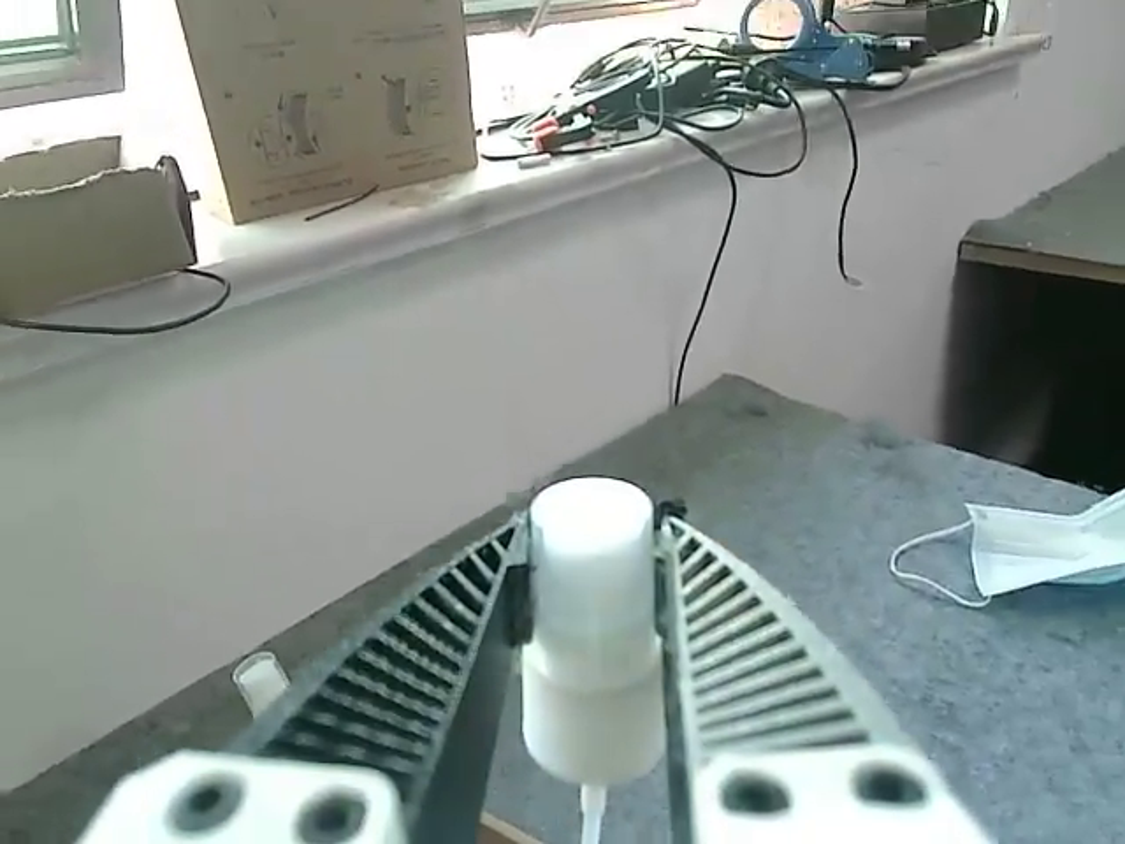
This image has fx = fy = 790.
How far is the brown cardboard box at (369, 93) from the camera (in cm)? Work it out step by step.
True size ≈ 18.0 cm
Edges: (204, 112), (468, 83)
Size in pixels = √((468 − 204)² + (112 − 83)²) = 266 px
Depth = focal length × true size ÷ size in pixels = 790 × 18.0 ÷ 266 = 53.5 cm
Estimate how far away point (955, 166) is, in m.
1.054
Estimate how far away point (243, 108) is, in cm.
47.4
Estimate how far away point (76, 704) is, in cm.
47.5
